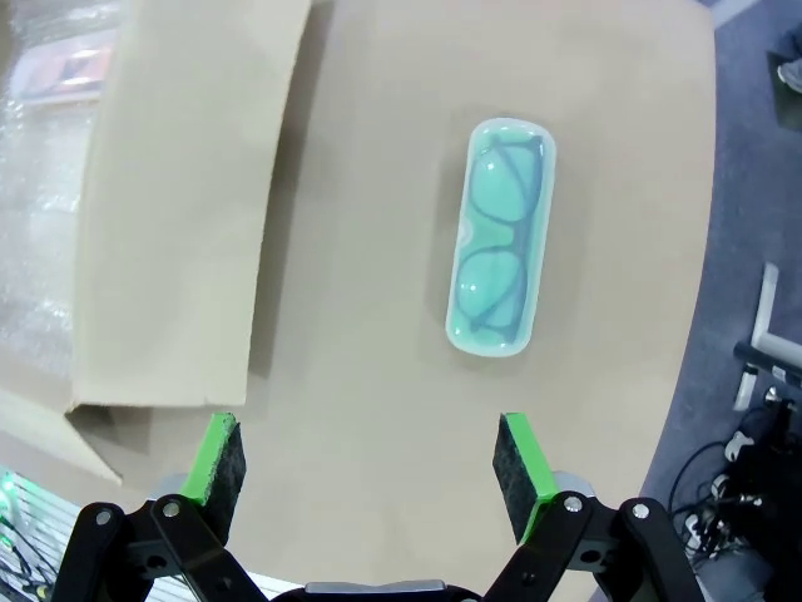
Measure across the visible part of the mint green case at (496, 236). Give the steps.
Physical size ~ 5.9 cm
Opposite edges: (458, 232), (544, 243)
Size in the image = sqrt((544 - 458)**2 + (243 - 232)**2) = 87 px
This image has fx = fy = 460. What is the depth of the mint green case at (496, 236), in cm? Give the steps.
Depth = focal length * physical size / size in the image = 460 * 5.9 / 87 = 31.2 cm
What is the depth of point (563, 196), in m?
0.309
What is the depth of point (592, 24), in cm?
28.6
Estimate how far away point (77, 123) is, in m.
0.313
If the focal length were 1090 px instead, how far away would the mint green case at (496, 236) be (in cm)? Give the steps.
Depth = focal length * physical size / size in the image = 1090 * 5.9 / 87 = 73.9 cm
